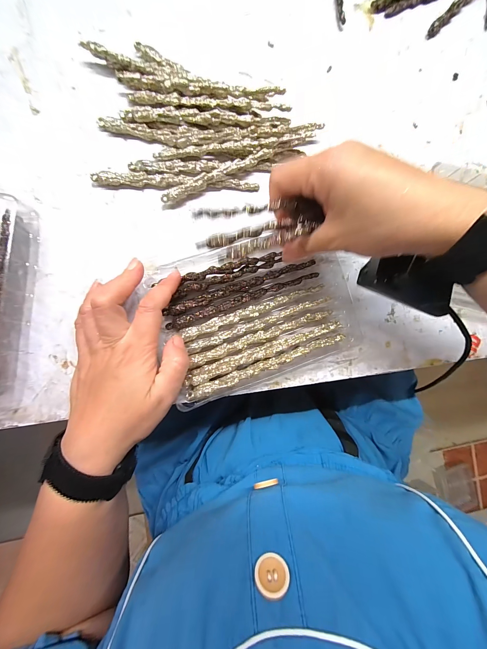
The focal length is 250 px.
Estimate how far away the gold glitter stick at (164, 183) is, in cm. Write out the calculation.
Edge pixels: (91, 179), (257, 184)
Physical size: about 16.1 cm
Apparent size = sqrt((257 - 91)^2 + (184 - 179)^2) = 166 px
Depth = focal length * physical size / apparent size = 250 * 16.1 / 166 = 24.2 cm
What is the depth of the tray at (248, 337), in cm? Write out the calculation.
Edge pixels: (160, 345), (328, 279)
Physical size: about 17.3 cm
Apparent size = sqrt((328 - 160)^2 + (345 - 279)^2) = 180 px
Depth = focal length * physical size / apparent size = 250 * 17.3 / 180 = 24.0 cm
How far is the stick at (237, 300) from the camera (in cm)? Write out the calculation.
Edge pixels: (164, 316), (287, 267)
Physical size: about 12.6 cm
Apparent size = sqrt((287 - 164)^2 + (316 - 267)^2) = 132 px
Depth = focal length * physical size / apparent size = 250 * 12.6 / 132 = 23.9 cm
